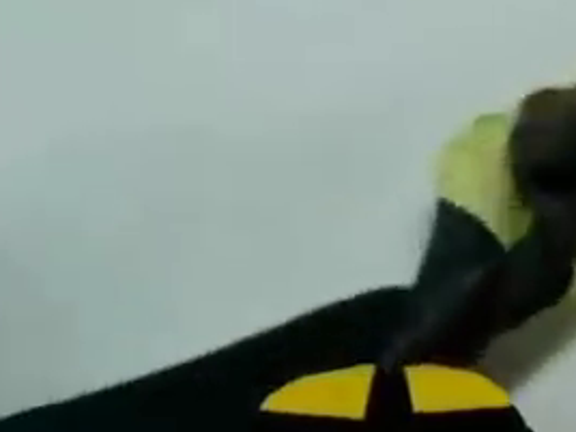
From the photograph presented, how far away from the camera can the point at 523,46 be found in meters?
0.16

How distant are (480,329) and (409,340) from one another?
0.76 inches

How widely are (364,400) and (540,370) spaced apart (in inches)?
2.61

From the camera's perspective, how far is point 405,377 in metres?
0.10

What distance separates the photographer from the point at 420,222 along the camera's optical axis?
6.05 inches

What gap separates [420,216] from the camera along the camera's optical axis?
154mm

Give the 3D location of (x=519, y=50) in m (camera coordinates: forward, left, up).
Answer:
(0.161, -0.094, 0.068)

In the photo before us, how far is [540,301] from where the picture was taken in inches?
4.16

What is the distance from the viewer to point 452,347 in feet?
0.34

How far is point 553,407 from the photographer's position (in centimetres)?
11.1

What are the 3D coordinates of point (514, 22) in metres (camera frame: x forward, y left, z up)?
(0.168, -0.097, 0.084)

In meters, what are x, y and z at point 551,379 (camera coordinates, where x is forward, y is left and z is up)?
(0.114, -0.076, -0.052)

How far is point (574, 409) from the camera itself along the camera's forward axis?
0.351 ft

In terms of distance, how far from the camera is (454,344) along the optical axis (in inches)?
4.15
